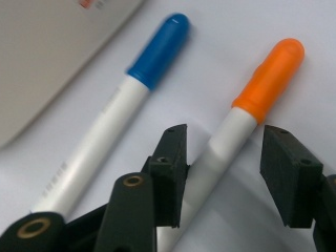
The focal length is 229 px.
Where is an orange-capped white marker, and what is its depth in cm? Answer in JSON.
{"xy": [268, 79], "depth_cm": 11.0}
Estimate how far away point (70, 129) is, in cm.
13.3
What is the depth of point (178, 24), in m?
0.126
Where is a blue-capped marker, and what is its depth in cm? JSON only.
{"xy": [159, 49], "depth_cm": 12.3}
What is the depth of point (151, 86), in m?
0.123
